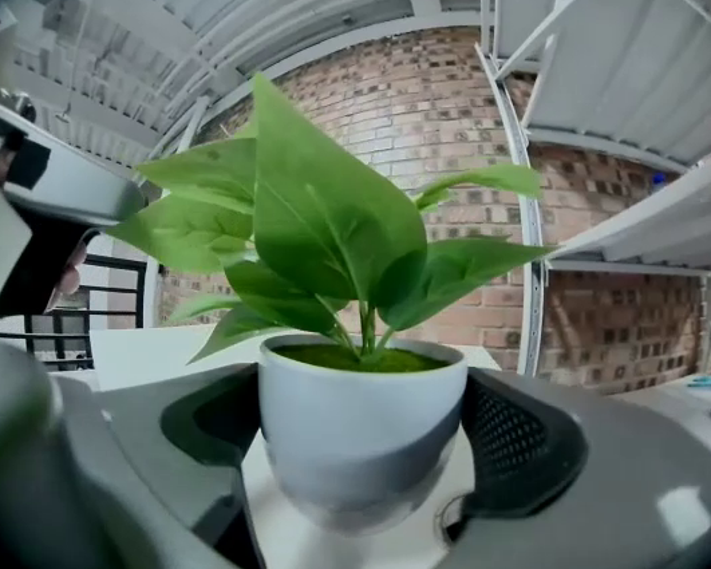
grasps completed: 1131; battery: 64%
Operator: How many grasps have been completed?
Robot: 1131 grasps
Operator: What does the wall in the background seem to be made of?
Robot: It seems to be made of bricks.
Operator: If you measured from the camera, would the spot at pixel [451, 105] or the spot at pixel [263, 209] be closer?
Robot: the spot at pixel [263, 209]
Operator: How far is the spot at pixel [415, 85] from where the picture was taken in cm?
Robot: 60.3 centimeters
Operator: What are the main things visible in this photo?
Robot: A leafy plant in a pot, gripper jaws, a brick wall, metal shelving and a white table surface are in view.
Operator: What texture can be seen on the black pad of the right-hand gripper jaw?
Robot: It has a grid-like texture of small raised bumps or holes.
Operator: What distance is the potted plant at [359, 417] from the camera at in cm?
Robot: 5.4 centimeters
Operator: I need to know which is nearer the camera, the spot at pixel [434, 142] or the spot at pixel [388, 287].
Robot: the spot at pixel [388, 287]
